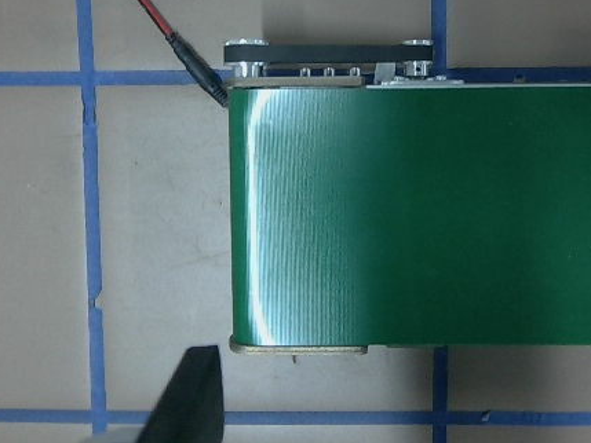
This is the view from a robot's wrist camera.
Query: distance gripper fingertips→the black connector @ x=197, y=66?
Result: 309 millimetres
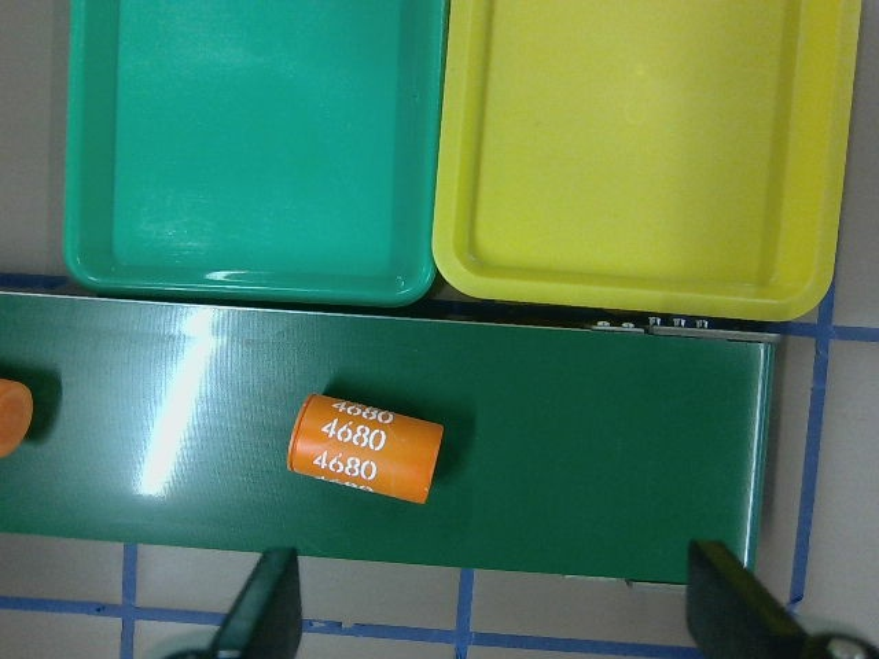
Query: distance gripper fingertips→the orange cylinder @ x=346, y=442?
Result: 214 millimetres
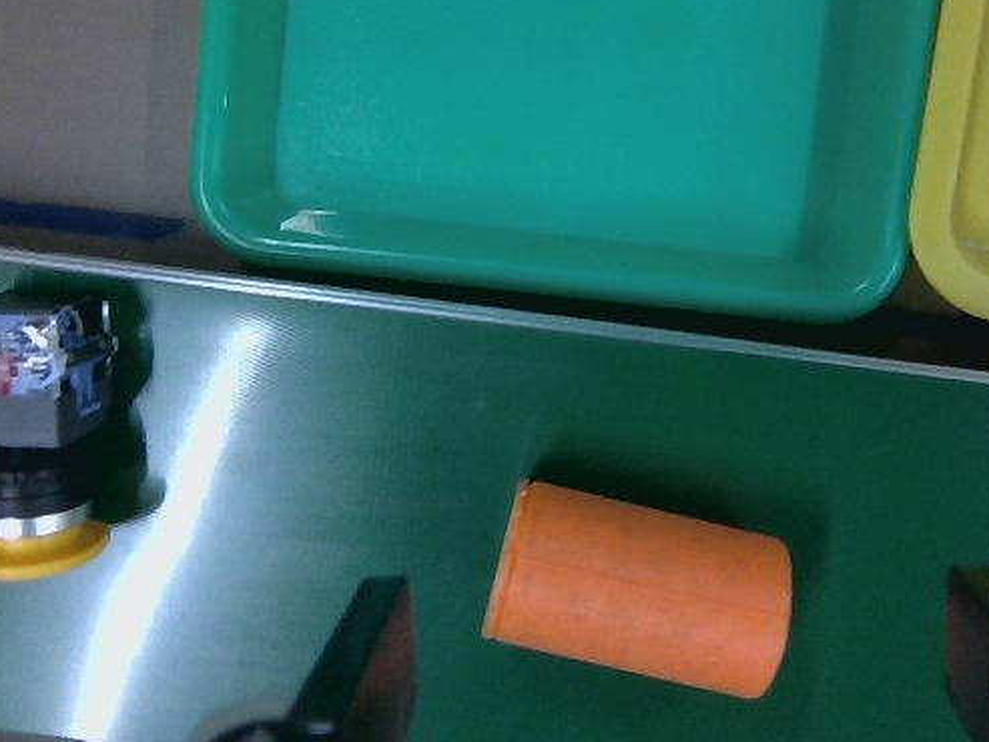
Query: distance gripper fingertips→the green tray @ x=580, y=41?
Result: 230 millimetres
